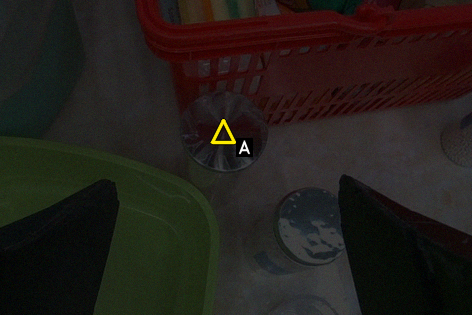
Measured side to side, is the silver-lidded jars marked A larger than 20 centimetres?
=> No.
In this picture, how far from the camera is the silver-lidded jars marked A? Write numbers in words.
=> Twenty-nine centimetres.
